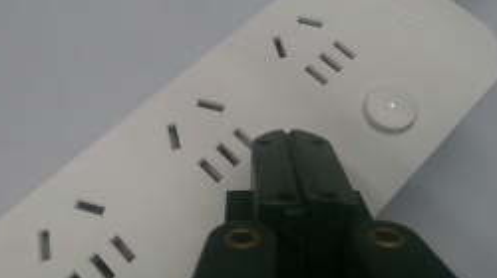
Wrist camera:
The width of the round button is 0.6 inches.
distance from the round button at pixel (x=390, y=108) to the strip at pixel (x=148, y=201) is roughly 2.8 inches
